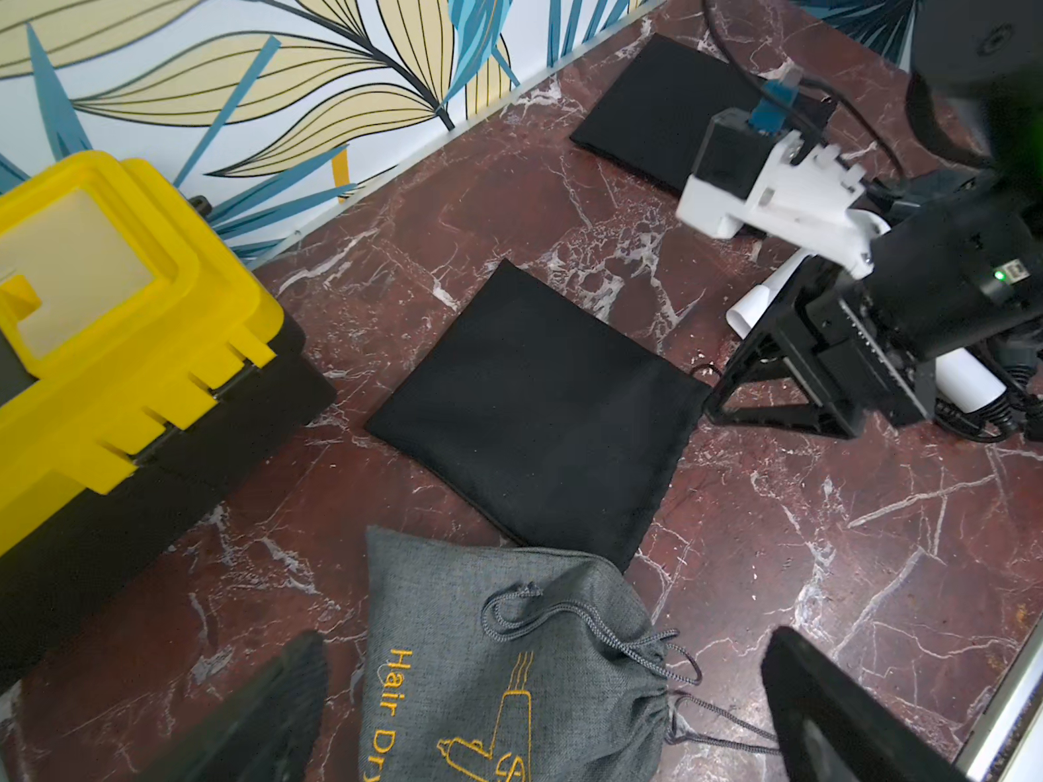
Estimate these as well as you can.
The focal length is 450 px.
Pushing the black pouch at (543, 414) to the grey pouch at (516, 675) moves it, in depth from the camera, closer
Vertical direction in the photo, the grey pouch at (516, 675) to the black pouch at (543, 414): up.
